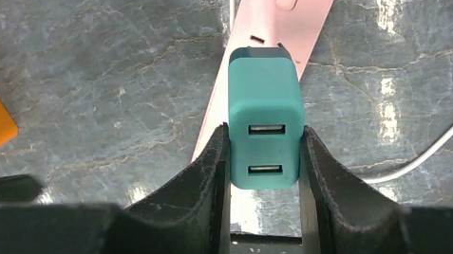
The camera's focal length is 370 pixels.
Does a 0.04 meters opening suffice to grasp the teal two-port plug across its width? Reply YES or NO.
YES
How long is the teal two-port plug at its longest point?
0.055 meters
